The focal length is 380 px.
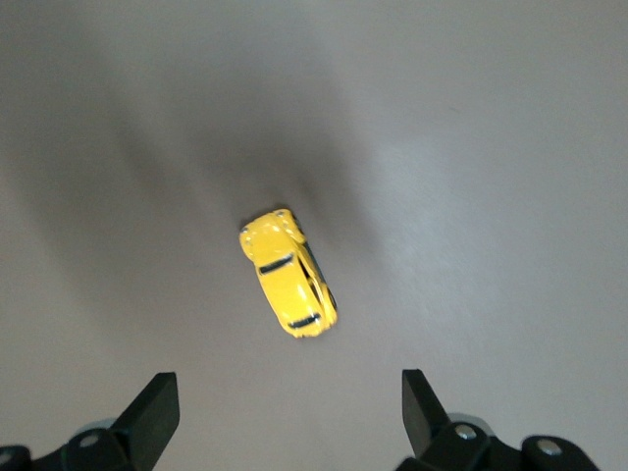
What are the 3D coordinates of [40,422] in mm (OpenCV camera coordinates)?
(-257, 173, 351)

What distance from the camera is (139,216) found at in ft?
1.040

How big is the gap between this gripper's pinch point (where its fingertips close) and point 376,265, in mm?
156

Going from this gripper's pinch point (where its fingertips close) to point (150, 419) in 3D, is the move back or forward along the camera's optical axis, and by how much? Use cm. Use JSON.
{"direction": "back", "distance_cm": 4.1}

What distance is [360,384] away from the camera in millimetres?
320

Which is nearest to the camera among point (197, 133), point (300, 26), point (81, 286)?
point (300, 26)

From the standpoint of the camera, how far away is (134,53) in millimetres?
286

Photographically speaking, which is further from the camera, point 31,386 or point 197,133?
point 31,386

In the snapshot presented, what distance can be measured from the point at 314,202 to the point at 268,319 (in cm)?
10.7

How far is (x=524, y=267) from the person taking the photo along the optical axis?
283 mm

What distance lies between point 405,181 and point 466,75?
84 millimetres

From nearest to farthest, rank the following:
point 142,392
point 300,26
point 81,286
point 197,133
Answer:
point 142,392 < point 300,26 < point 197,133 < point 81,286

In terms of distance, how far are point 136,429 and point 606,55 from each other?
338 mm

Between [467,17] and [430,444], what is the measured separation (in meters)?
0.270

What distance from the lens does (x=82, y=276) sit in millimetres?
326

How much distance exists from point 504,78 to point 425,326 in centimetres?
19.3

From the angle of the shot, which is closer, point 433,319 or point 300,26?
point 300,26

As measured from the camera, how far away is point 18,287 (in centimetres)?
32.9

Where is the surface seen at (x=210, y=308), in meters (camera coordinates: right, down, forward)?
(-0.091, 0.061, 0.325)

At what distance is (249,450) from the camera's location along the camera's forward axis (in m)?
0.344

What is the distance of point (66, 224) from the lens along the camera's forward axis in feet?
1.047

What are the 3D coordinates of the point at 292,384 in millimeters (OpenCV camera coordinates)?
(-21, 128, 329)

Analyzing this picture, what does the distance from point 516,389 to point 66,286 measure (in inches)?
15.12

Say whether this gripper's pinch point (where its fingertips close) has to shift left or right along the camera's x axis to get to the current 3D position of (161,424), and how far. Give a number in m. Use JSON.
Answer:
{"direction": "left", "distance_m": 0.043}

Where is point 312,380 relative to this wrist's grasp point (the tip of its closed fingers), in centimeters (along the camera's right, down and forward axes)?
(0.7, 6.3, 16.2)

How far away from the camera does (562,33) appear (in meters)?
0.254

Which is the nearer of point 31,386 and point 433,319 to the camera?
point 433,319
